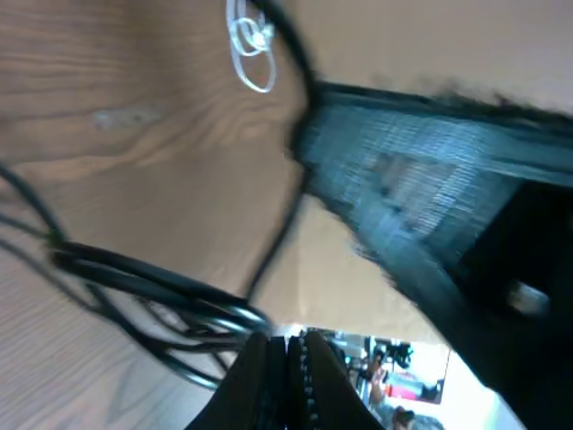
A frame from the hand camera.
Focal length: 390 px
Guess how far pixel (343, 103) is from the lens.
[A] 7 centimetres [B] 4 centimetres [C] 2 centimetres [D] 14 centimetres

[A]

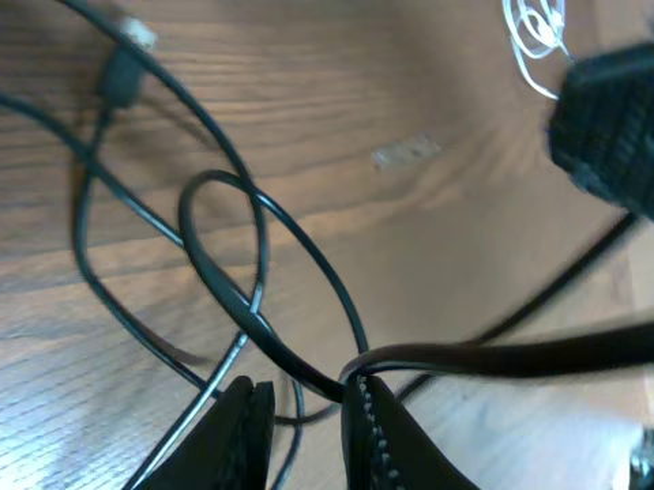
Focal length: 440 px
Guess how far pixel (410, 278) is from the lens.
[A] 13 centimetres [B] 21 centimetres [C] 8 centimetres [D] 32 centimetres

[D]

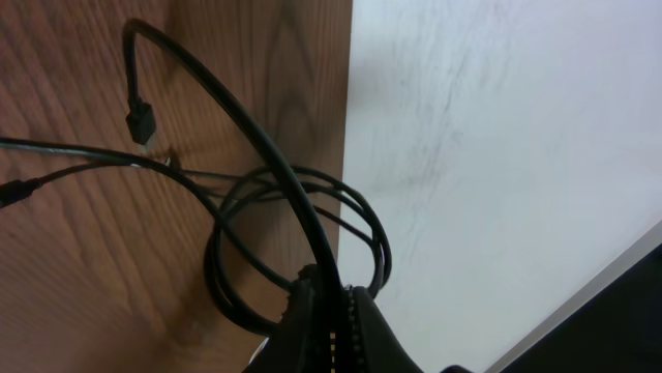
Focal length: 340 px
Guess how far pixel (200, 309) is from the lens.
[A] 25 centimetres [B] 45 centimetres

[B]

